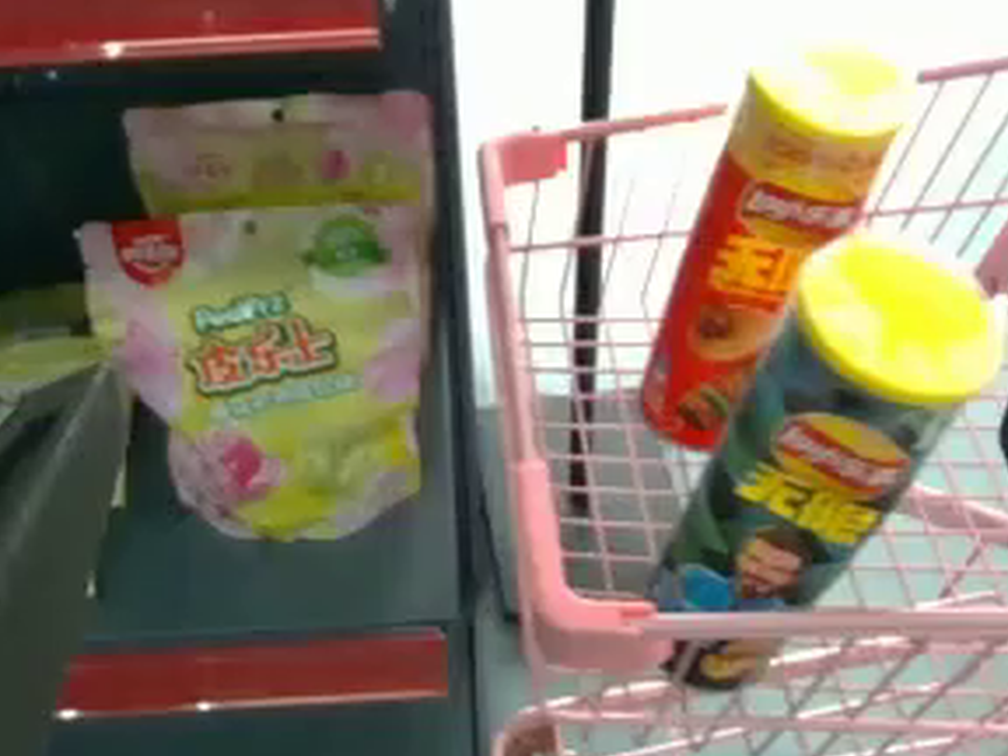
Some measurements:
<question>What does the yellow lid at (890, 309) measure across? Use centimetres. Reply in plain English.</question>
<answer>Looks like 6.6 centimeters.</answer>
